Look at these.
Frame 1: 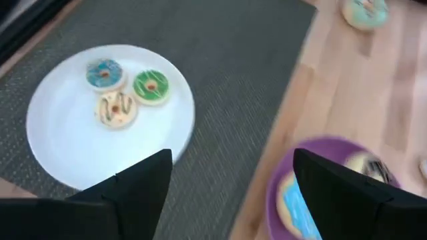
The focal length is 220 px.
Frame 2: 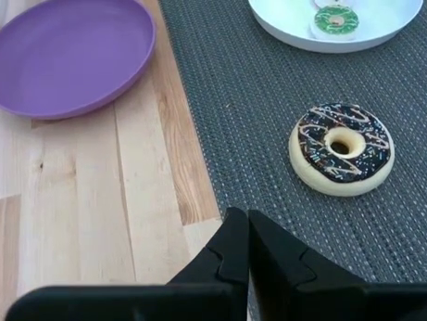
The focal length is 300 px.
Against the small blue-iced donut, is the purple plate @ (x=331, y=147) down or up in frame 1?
Down
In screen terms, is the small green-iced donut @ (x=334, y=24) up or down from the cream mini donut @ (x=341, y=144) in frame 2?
Up
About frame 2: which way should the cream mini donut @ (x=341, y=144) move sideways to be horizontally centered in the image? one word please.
Left
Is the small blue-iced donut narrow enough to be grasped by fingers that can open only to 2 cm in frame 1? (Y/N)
N
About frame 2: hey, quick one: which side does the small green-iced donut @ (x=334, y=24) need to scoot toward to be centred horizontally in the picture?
Left
